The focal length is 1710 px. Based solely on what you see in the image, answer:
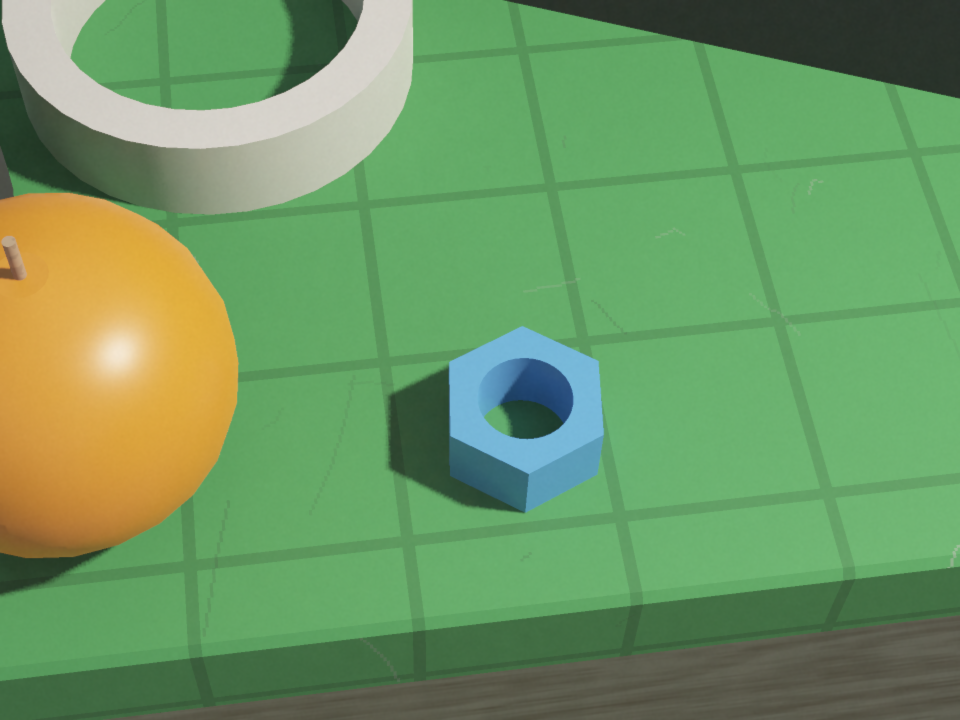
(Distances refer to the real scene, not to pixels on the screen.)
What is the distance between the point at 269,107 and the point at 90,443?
0.376ft

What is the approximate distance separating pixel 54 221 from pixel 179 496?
5.8 centimetres

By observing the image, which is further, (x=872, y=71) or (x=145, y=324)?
(x=872, y=71)

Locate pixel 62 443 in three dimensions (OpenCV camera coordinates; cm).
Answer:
(-7.6, 1.5, 31.0)

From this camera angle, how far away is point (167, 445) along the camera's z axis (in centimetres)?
32.2

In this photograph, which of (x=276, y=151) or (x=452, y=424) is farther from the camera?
(x=276, y=151)

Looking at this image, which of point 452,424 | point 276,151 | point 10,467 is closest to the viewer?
point 10,467

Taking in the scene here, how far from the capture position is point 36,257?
1.041ft

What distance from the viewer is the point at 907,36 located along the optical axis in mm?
424

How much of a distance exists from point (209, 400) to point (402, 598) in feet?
0.199

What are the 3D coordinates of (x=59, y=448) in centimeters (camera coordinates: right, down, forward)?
(-7.6, 1.6, 31.1)

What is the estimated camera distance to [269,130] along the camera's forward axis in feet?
1.289

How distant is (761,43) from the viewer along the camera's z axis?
439 mm

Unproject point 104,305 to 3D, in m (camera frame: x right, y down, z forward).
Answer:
(-0.069, -0.010, 0.315)

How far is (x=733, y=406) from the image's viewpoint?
383 mm

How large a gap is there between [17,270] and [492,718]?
3.117 feet

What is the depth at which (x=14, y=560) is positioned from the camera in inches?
14.08

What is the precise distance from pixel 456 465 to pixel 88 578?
8.0cm

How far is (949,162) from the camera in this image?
0.424 m

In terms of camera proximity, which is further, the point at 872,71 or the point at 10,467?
the point at 872,71

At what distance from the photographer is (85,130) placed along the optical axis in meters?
0.394

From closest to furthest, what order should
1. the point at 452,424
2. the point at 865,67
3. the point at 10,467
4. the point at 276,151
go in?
the point at 10,467 < the point at 452,424 < the point at 276,151 < the point at 865,67
